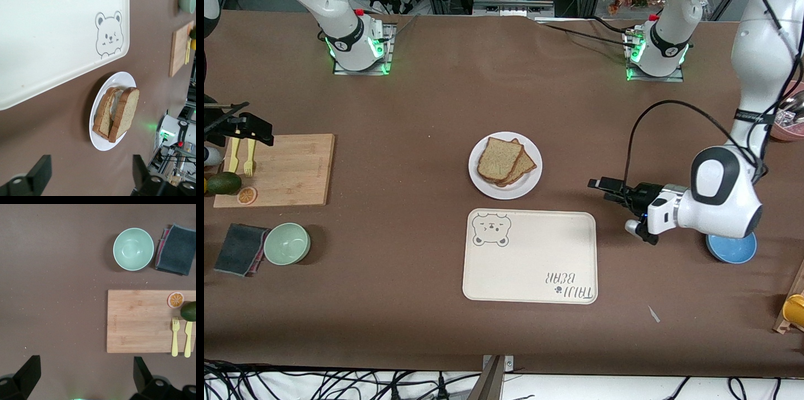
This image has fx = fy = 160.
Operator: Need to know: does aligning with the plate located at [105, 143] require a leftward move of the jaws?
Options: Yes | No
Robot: No
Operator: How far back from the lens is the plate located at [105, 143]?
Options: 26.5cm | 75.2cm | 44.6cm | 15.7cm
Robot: 44.6cm
